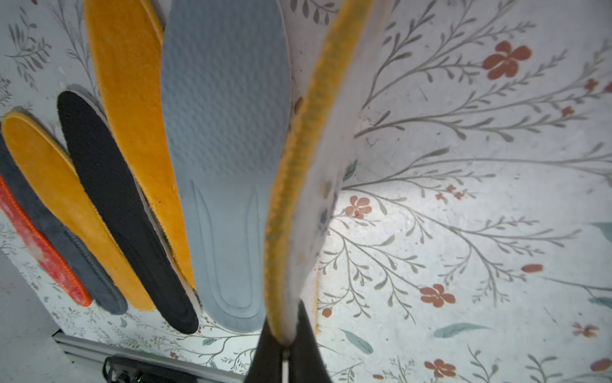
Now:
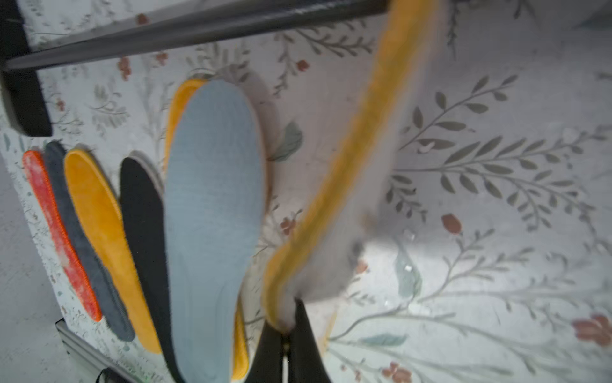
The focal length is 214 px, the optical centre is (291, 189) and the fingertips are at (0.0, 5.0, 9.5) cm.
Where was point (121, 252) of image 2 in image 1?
[86, 209]
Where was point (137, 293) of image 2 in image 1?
[113, 248]
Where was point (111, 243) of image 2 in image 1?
[74, 204]
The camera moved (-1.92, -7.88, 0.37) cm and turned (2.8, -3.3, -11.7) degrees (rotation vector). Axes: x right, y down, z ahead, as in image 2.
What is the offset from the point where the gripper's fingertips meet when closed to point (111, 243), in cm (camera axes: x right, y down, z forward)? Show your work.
In image 1: (74, 204)
Lens distortion: small
With the camera's turn undone = (74, 204) rotated by (-2.8, 3.3, 11.7) degrees = (98, 173)
Shift in y = 173 - 243 = -70 px
Pixels from centre = 173 - 189 = -16 px
Depth = (focal length * move down - pixels from centre * move ahead) / shift = (214 * (-7.88) - (-16) * 0.37) / (-70) = (-1686.32 - (-5.92)) / (-70) = -1680.4 / (-70) = 24.0 cm
Right of the camera ≈ -20.1 cm
Down from the camera ≈ 5.6 cm
Offset = (right, down, depth) - fingertips = (-20.1, 5.6, 24.0) - (0.0, 5.0, 9.5) = (-20.1, 0.6, 14.5) cm
Would closing now pinch that exact spot? no
